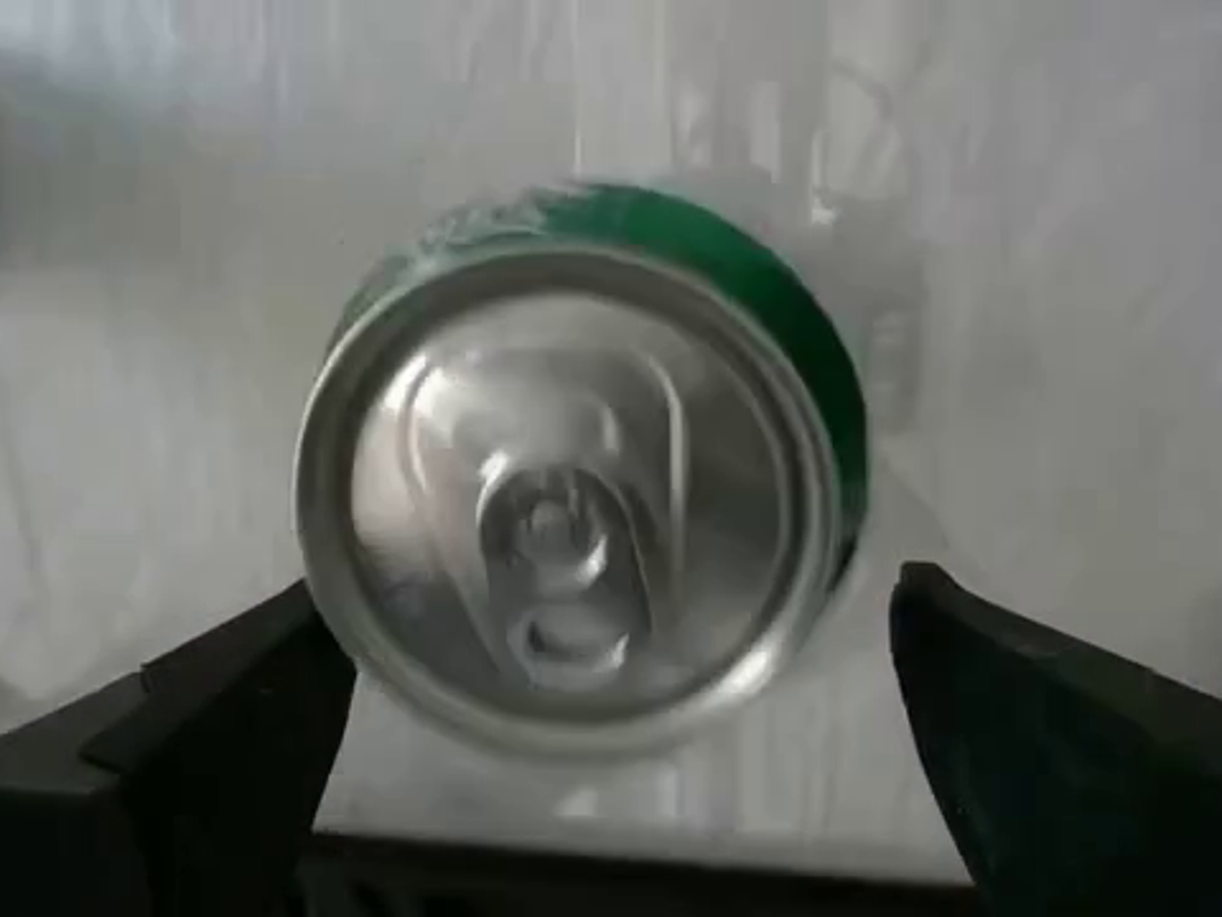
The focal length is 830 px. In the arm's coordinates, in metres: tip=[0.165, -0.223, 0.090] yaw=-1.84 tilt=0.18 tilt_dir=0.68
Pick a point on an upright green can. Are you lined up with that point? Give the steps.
Upright green can: at (574, 472)
Going straight down, the gripper lands at: (629, 610)
Gap right in the picture ≈ -0.005 m
Gap up in the picture ≈ 0.026 m
Picture right, in the arm's axes = (cos(yaw), sin(yaw)) = (cos(-1.84), sin(-1.84)) = (-0.266, -0.964)
Picture up, in the arm's axes = (-sin(yaw), cos(yaw)) = (0.964, -0.266)
Move = gap right × picture right + gap up × picture up = -0.005 × (-0.266, -0.964) + 0.026 × (0.964, -0.266) = (0.026, -0.002) m
Goal = tip + move = (0.165, -0.223) + (0.026, -0.002) = (0.191, -0.225) m
Length of the move = √(0.026² + (-0.002)²) = 0.026 m
Lined up (within 0.02 m)? 0.026 ≥ 0.02, so no
